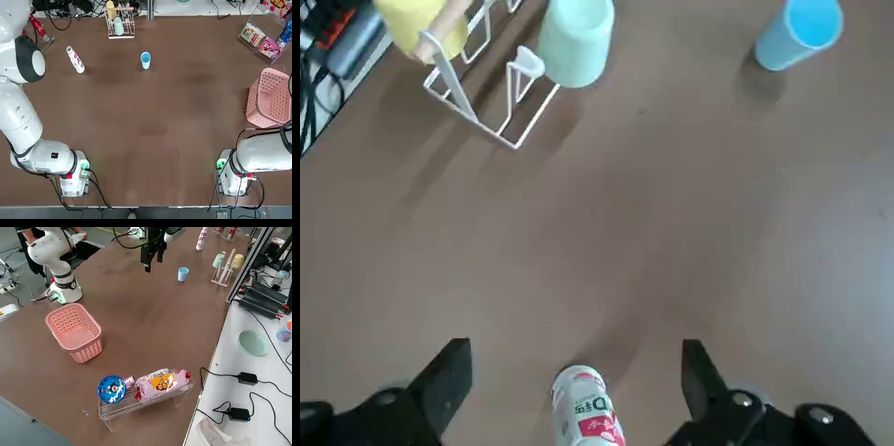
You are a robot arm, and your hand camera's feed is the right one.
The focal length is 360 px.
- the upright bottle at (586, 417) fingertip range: 8 in.
